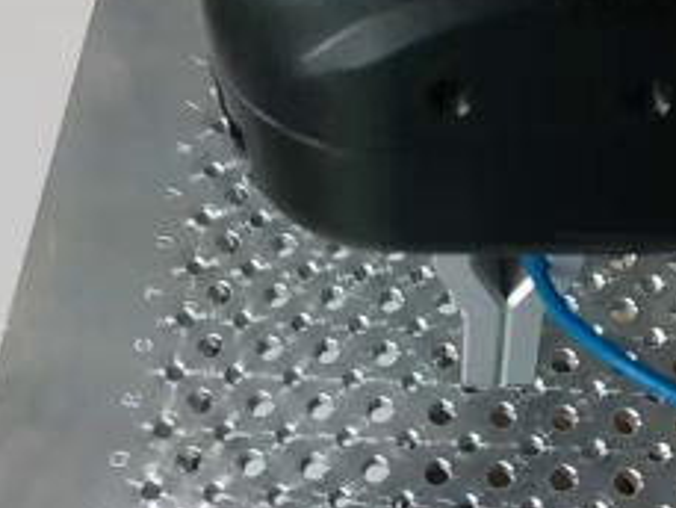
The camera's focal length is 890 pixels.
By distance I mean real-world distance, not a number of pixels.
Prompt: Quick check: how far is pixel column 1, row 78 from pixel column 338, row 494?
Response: 22.0 centimeters

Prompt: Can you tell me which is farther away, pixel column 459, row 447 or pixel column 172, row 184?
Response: Pixel column 172, row 184

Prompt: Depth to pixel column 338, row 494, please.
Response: 28.1 centimeters

